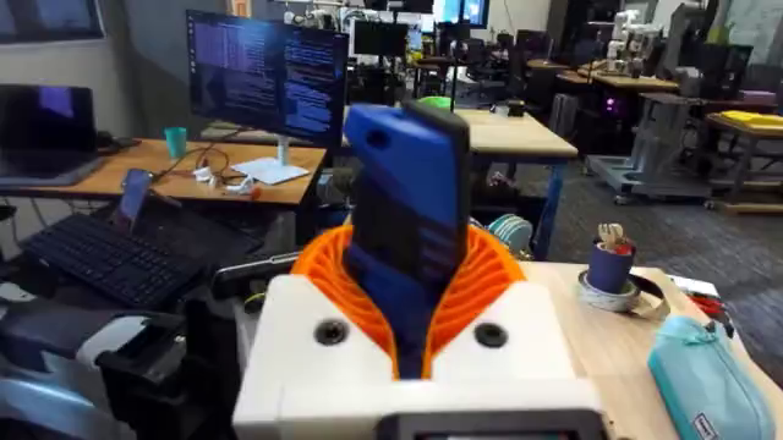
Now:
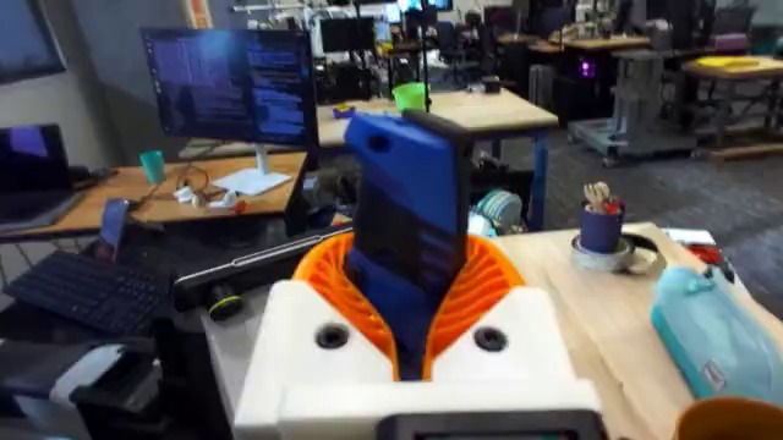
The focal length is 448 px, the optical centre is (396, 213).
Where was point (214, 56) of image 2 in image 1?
[252, 45]
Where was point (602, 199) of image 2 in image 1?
[615, 240]
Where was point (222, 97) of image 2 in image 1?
[253, 85]
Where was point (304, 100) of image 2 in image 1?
[333, 100]
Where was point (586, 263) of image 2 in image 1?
[591, 299]
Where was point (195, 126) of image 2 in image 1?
[223, 110]
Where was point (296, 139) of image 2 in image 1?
[319, 136]
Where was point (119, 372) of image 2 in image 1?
[142, 343]
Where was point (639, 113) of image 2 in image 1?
[658, 155]
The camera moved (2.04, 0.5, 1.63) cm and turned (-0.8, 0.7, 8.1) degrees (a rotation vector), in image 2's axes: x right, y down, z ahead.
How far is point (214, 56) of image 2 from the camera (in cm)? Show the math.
In image 1: (252, 45)
Lens distortion: small
Without the rotation = (252, 45) rotated by (0.8, -0.7, -8.1) degrees = (222, 60)
Parallax in x = 222 - 214 = 8 px, too small to triangulate
Depth ~ 137.5 cm
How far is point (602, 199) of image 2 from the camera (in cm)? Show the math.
In image 1: (615, 240)
Lens distortion: small
Without the rotation = (615, 240) rotated by (0.8, -0.7, -8.1) degrees = (609, 203)
Parallax in x = 609 - 602 = 7 px, too small to triangulate
Depth ~ 77.5 cm
